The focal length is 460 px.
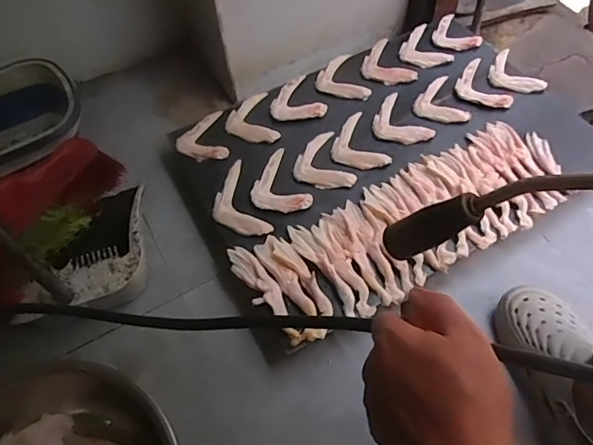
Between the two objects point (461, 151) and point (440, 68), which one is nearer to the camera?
point (461, 151)

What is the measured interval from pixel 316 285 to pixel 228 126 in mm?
377

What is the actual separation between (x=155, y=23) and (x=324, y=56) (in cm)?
40.9

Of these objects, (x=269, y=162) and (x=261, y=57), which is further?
(x=261, y=57)

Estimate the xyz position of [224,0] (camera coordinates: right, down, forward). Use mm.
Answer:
(-147, -449, 936)

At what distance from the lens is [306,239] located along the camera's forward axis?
742 mm

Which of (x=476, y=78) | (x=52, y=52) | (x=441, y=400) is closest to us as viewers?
(x=441, y=400)

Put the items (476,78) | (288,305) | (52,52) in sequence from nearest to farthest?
1. (288,305)
2. (476,78)
3. (52,52)

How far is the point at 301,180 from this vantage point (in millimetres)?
814

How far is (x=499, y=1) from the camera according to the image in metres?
1.22

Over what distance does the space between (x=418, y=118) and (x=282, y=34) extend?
14.35 inches

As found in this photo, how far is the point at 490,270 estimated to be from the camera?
2.680 feet

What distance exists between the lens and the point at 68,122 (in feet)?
2.74

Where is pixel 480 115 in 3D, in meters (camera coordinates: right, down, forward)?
(0.351, -0.204, 0.885)

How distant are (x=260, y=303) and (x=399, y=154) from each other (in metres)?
0.37

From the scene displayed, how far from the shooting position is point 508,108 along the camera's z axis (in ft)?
2.90

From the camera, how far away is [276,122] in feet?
2.94

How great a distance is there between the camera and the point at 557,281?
2.576 ft

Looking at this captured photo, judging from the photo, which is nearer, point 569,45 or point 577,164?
point 577,164

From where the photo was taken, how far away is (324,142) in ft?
2.85

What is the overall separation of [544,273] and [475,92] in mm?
366

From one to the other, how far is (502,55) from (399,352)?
2.887 feet

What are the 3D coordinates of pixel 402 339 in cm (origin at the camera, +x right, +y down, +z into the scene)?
(6.5, 7.2, 28.4)
